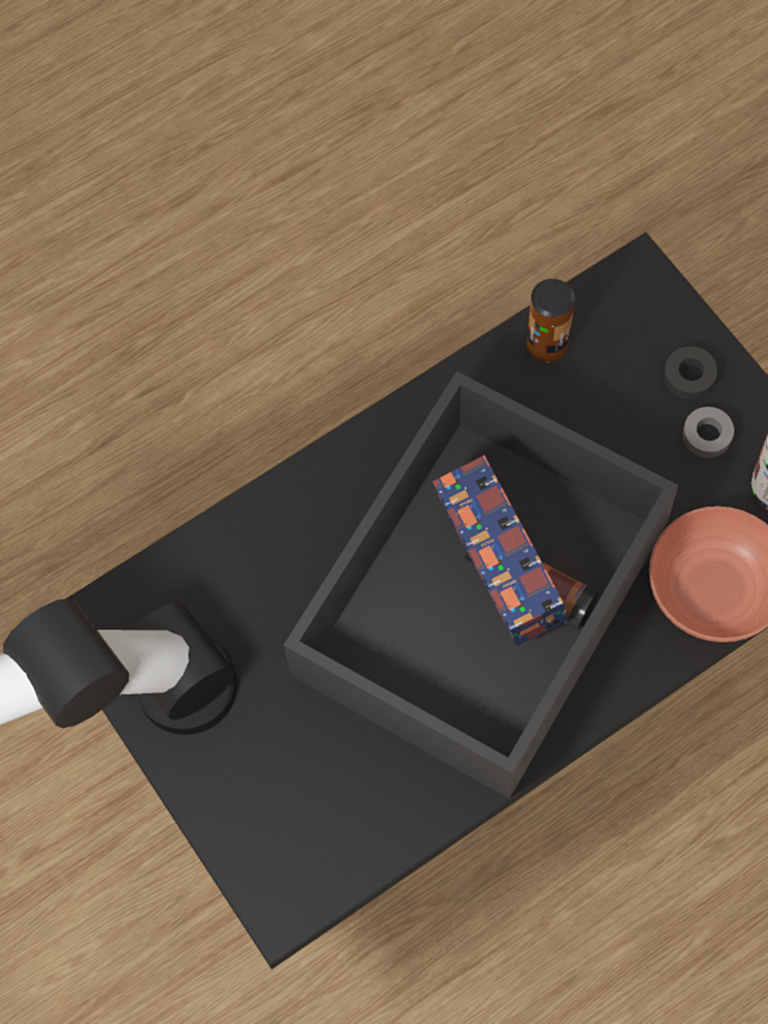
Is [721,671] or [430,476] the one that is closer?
[430,476]

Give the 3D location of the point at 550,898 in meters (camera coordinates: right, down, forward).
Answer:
(0.248, 0.576, 2.941)

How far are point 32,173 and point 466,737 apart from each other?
1640 millimetres

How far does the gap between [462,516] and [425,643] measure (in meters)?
0.172

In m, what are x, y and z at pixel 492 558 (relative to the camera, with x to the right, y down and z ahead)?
(0.126, 0.054, 2.286)

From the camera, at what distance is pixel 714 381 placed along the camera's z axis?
97.64 inches

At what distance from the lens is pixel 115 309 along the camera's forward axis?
130.99 inches

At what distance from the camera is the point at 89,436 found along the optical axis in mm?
3242

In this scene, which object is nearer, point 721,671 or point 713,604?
point 713,604

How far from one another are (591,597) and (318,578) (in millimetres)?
336

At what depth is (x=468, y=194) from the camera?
3.391 m

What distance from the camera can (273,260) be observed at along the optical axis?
3.354 meters

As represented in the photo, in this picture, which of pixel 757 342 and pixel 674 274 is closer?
pixel 674 274

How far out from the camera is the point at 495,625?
2382 millimetres

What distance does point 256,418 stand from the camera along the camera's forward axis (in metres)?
3.245

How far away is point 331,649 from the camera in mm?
2377

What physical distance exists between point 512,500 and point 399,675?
0.265 m
